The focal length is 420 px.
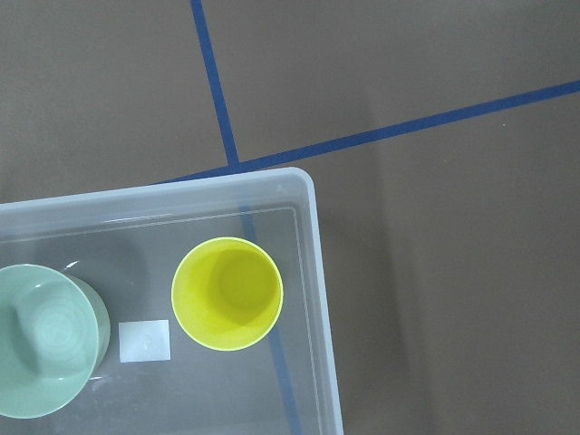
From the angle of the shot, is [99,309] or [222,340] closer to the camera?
[222,340]

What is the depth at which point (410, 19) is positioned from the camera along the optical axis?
377mm

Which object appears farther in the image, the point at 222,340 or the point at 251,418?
the point at 251,418

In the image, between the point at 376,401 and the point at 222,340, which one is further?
the point at 376,401

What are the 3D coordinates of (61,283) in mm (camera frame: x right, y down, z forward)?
(-203, 56, 373)

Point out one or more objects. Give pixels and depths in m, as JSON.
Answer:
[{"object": "bowl", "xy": [45, 341], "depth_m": 0.371}, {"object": "cup", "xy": [227, 293], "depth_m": 0.365}]

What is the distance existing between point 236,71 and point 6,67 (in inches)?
8.43

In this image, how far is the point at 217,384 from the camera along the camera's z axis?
1.194ft

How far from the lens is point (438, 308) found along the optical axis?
0.361m

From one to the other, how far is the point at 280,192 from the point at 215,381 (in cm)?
17.5

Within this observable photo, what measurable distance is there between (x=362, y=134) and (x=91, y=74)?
251 millimetres

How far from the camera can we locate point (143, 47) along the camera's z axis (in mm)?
384

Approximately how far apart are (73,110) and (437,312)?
14.57 inches

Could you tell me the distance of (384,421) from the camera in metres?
0.357

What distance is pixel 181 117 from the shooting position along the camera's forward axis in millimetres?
379

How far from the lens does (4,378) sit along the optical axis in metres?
0.362

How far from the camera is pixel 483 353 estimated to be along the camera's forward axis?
0.358 meters

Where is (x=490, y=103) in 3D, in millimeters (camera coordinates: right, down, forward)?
(176, -102, 370)
